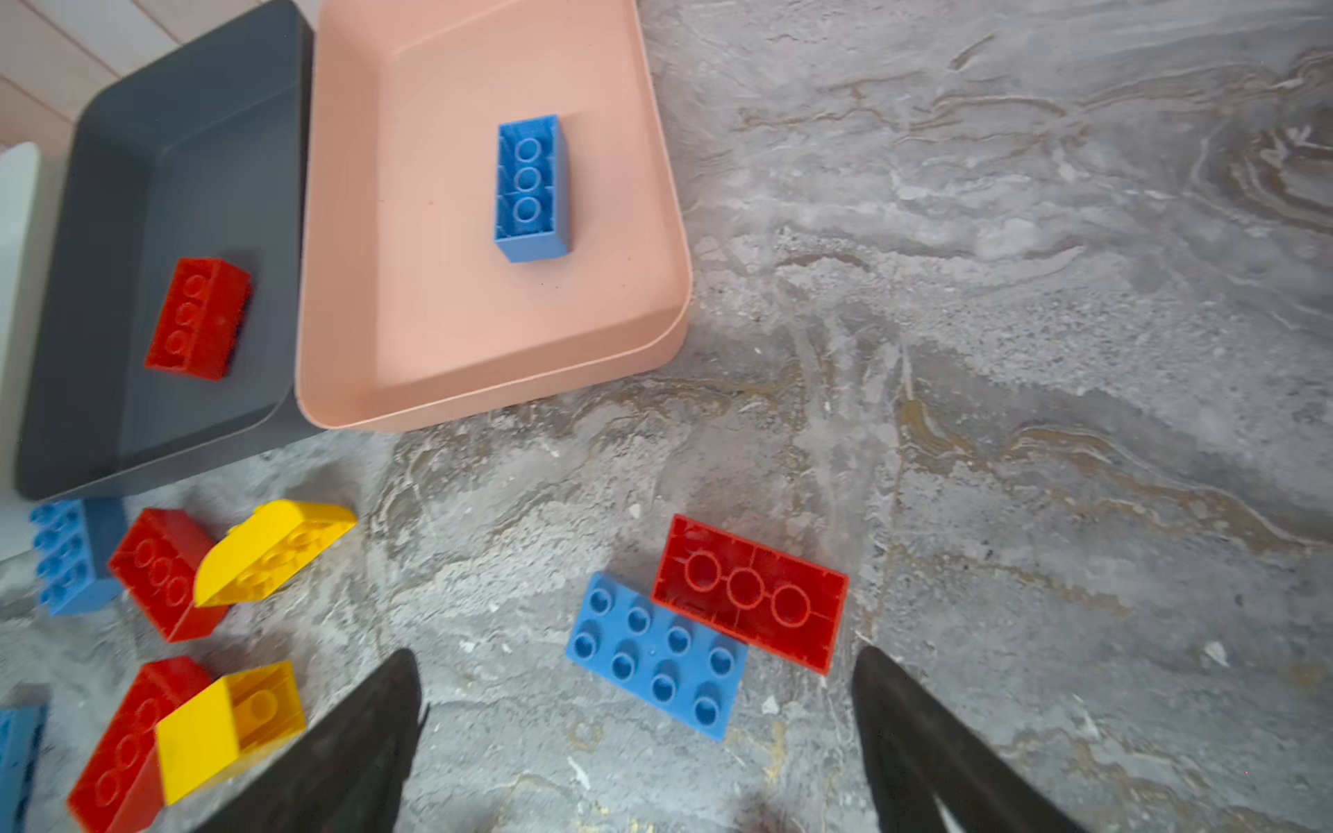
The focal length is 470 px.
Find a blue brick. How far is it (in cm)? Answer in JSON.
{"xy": [641, 646], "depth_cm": 17.5}
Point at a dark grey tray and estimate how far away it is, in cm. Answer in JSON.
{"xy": [187, 157], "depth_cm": 34.4}
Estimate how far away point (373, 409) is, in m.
0.243
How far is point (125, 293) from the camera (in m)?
0.313
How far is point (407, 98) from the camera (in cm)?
30.0
